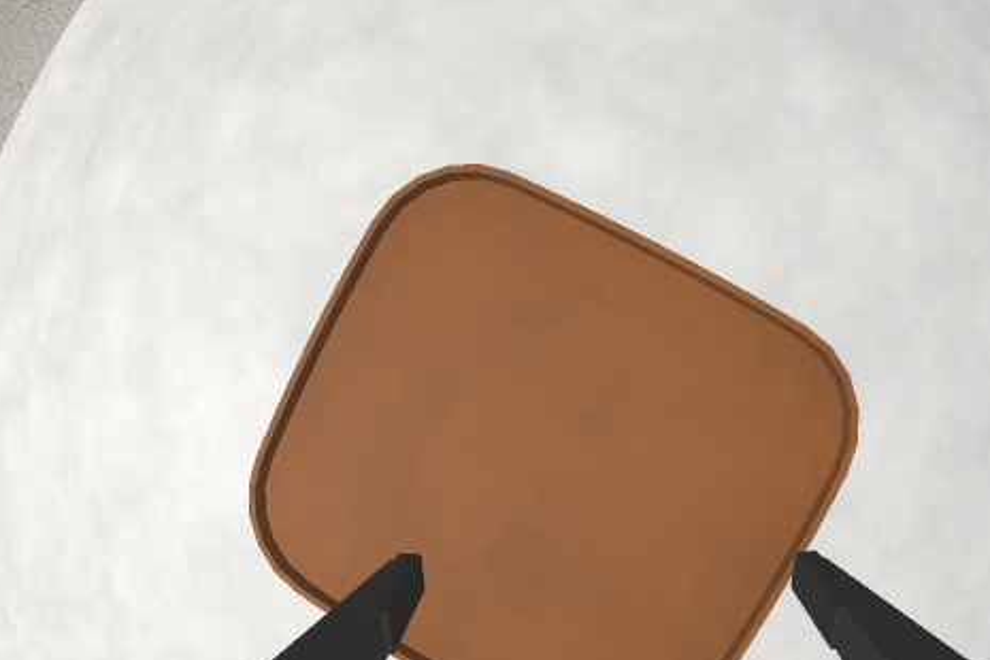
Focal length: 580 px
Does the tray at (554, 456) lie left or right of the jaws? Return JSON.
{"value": "left"}
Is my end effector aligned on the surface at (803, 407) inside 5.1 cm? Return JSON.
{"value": false}
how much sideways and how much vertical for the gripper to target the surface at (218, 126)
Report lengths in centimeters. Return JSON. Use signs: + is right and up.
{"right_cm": -24.3, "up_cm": 18.3}
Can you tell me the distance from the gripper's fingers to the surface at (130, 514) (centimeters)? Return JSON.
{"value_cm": 34.4}
